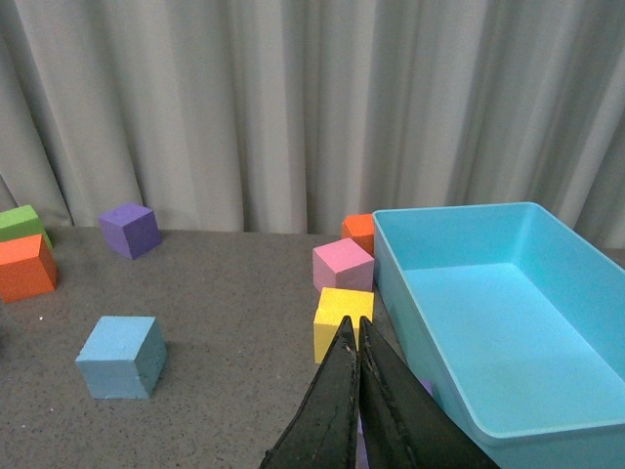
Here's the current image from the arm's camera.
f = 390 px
**In the camera view, which way is the purple cube at pixel (129, 225) from the teal bin at pixel (506, 307): left or right?**
left

**Would you say the purple cube at pixel (129, 225) is narrower than 4 centimetres? Return a boolean.**
false

**which way does the teal bin at pixel (506, 307) move in the image to get to the purple cube at pixel (129, 225), up or down?**
up

